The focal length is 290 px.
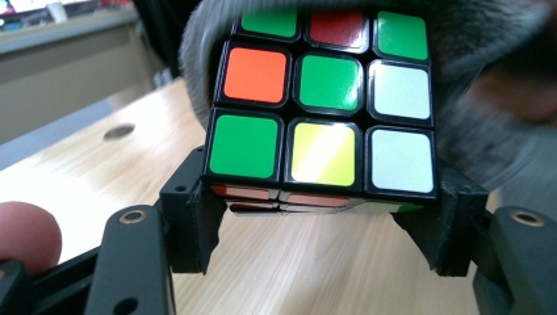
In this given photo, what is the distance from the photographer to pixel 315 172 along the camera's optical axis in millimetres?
76

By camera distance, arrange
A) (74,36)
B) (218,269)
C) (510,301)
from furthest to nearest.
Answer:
1. (74,36)
2. (218,269)
3. (510,301)

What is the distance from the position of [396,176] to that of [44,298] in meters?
0.089

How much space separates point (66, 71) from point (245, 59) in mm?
1659

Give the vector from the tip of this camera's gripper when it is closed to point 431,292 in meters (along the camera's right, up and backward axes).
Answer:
(0.097, -0.092, -0.085)

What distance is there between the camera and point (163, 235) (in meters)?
0.066

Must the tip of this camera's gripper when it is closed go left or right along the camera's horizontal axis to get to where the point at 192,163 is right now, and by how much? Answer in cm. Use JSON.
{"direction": "left", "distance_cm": 3.7}

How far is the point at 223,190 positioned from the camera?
3.20 inches

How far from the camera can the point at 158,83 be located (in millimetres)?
1810

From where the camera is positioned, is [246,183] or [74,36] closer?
[246,183]

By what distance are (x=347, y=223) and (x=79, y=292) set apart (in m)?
0.221

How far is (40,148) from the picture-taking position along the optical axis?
1.312 meters

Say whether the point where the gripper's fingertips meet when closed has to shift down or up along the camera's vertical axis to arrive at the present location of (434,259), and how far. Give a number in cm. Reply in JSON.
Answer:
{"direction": "down", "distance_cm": 2.7}

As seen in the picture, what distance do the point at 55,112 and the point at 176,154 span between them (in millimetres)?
1338

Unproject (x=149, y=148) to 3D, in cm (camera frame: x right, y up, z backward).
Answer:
(-18.5, 1.2, -40.8)

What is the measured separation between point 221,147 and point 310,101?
2.8cm

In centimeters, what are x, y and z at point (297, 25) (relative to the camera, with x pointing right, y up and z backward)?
(0.6, 4.0, -8.6)

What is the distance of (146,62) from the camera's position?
5.573ft

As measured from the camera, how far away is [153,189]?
32.8cm

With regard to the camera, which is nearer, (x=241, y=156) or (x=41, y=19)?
(x=241, y=156)

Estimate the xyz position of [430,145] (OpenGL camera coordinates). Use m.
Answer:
(0.043, 0.004, -0.081)

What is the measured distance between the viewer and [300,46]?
87 millimetres

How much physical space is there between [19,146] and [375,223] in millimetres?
1580

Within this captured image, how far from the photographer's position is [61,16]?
54.49 inches

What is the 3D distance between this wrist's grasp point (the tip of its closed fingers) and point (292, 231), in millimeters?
156

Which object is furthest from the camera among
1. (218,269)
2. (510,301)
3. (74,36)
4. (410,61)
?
(74,36)
